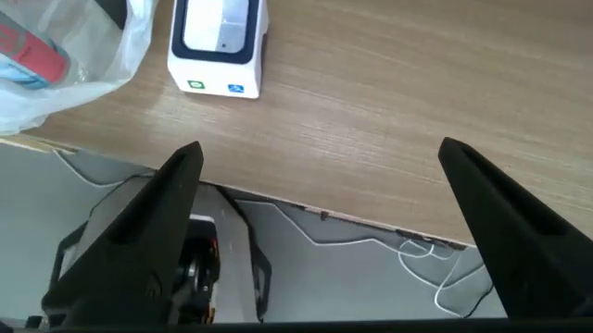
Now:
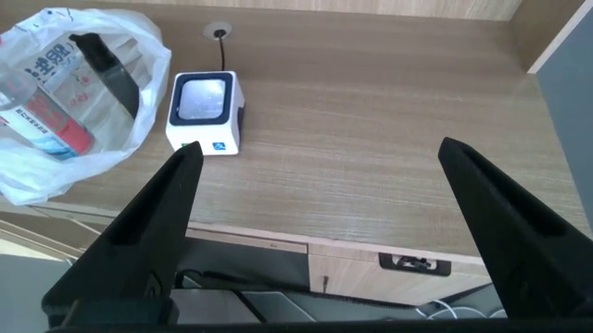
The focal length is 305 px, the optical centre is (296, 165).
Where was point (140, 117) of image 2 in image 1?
[130, 33]
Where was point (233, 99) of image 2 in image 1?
[259, 29]
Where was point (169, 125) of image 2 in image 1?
[171, 55]
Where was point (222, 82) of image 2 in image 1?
[245, 1]
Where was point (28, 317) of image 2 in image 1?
[23, 201]
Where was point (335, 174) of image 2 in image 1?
[372, 139]
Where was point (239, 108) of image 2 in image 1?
[263, 37]
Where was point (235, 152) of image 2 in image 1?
[255, 96]
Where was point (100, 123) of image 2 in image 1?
[72, 31]
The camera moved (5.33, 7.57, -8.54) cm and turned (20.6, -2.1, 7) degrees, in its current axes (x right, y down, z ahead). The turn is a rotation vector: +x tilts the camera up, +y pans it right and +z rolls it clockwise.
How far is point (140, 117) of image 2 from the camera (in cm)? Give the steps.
In image 1: (130, 33)
Lens distortion: small
Without the rotation = (130, 33) rotated by (-20.6, 2.1, -7) degrees = (148, 169)
Shift in y = 169 - 117 = 52 px
Pixels from centre = 169 - 165 = 4 px
Depth = (focal length × move down - pixels from centre × move ahead) / shift = (305 × 7.57 - 4 × (-8.54)) / 52 = (2308.85 - (-34.16)) / 52 = 2343.01 / 52 = 45.1 cm
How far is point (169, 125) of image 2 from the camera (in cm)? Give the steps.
In image 1: (171, 55)
Lens distortion: small
Without the rotation = (171, 55) rotated by (-20.6, 2.1, -7) degrees = (185, 184)
Shift in y = 184 - 125 = 59 px
Pixels from centre = 184 - 165 = 19 px
Depth = (focal length × move down - pixels from centre × move ahead) / shift = (305 × 7.57 - 19 × (-8.54)) / 59 = (2308.85 - (-162.26)) / 59 = 2471.11 / 59 = 41.9 cm
